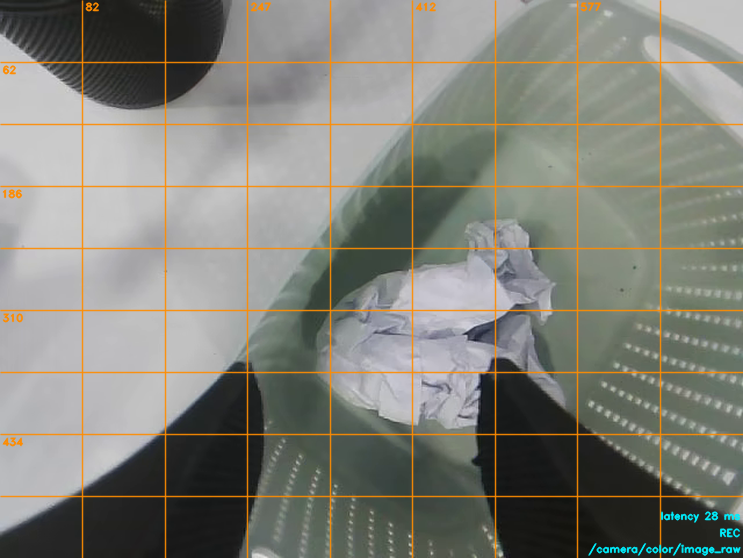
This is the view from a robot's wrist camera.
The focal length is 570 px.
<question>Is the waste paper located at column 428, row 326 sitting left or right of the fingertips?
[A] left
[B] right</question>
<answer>B</answer>
